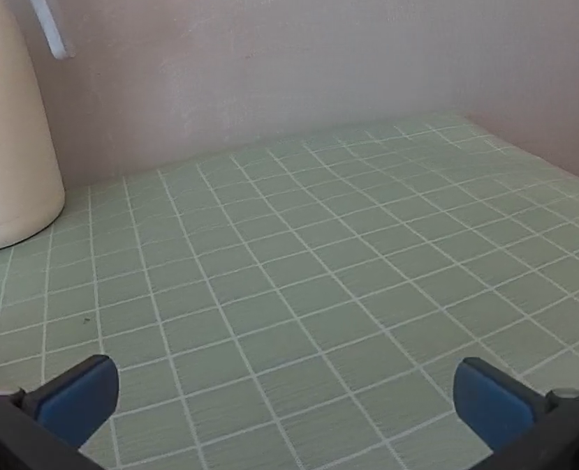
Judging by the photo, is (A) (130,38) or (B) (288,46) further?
(B) (288,46)

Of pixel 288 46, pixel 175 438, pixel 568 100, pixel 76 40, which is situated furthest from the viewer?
pixel 568 100

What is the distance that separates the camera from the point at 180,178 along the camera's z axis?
492 millimetres

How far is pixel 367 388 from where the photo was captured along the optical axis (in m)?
0.234

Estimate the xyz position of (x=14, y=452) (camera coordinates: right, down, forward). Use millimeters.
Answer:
(-41, 32, 65)

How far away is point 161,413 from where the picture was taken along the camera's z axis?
0.231 m

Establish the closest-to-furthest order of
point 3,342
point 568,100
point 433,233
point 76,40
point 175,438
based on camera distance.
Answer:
point 175,438 → point 3,342 → point 433,233 → point 76,40 → point 568,100

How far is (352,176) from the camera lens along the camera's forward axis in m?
0.463

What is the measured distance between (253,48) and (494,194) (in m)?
0.299

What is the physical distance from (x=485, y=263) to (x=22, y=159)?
1.206 ft

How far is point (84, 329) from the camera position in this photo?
0.297 m

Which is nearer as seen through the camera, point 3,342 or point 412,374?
point 412,374

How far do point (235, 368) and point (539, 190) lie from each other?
301 mm

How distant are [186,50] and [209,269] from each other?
0.281m

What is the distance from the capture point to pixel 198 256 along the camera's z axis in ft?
1.187

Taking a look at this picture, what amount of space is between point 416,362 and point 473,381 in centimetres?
13.5

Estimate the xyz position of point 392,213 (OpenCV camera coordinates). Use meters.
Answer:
(0.078, -0.017, 0.391)

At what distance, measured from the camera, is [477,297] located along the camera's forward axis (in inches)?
11.24

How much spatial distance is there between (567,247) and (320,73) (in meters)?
0.357

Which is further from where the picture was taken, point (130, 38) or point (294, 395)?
point (130, 38)

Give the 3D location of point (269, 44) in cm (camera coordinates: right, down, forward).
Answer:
(-2.2, -20.8, 54.2)

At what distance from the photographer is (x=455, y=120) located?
1.966 ft

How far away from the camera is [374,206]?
1.338 ft
